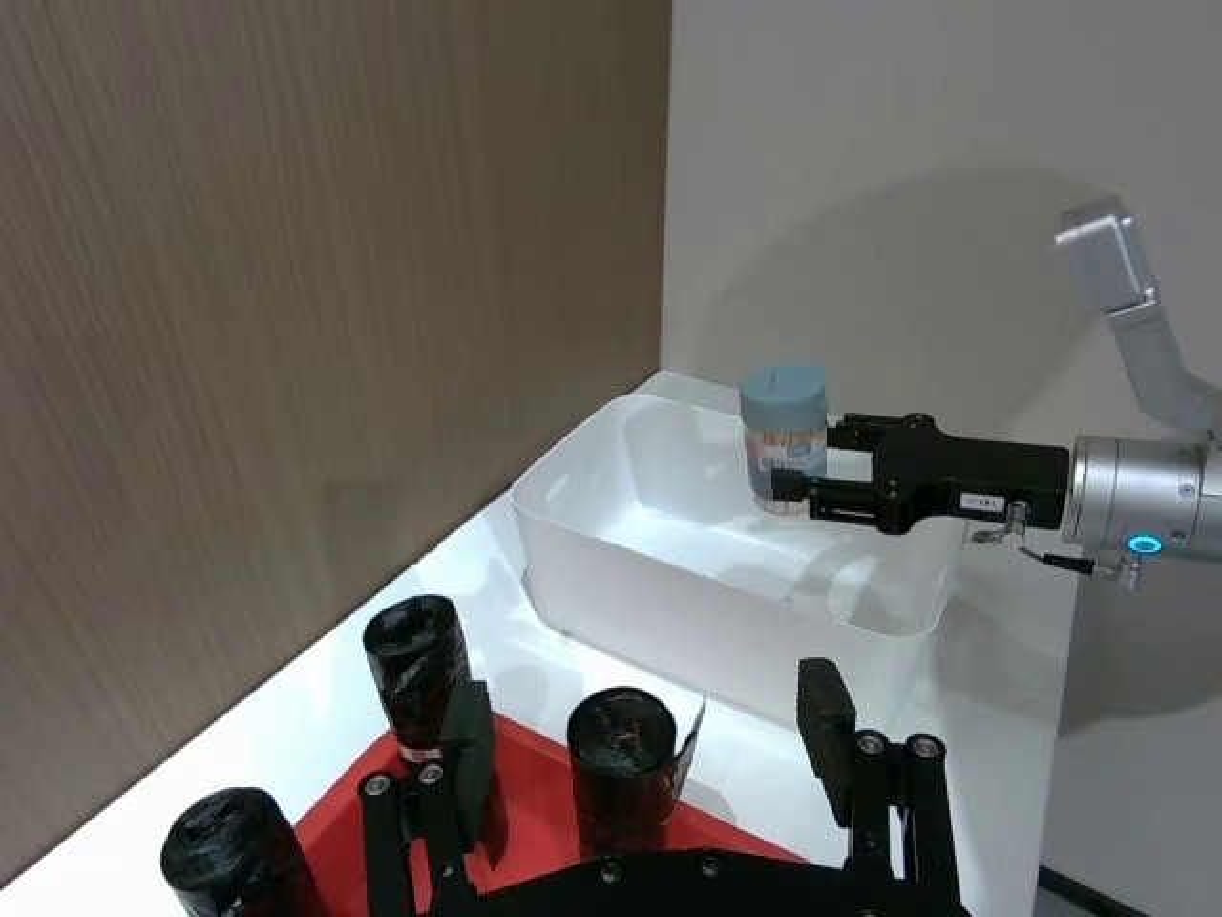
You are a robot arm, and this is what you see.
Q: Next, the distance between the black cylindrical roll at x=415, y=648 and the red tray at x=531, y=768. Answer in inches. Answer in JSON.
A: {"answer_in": 4.8}
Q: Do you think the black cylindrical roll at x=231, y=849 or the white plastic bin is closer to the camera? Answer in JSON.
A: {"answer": "black cylindrical roll"}
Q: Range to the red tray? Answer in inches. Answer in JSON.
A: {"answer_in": 16.7}
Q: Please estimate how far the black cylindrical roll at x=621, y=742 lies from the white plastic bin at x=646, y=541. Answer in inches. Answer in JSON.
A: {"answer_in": 14.3}
